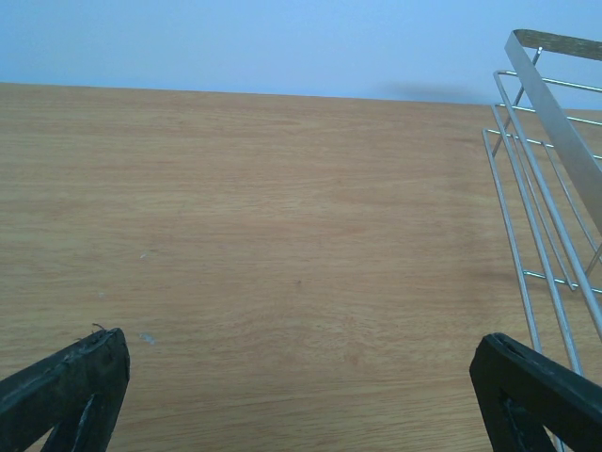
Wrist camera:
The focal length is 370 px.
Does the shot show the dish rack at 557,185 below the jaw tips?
no

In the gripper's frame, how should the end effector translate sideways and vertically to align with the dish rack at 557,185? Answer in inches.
right 9.6, then down 1.9

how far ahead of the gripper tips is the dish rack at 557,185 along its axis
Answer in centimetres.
26.2

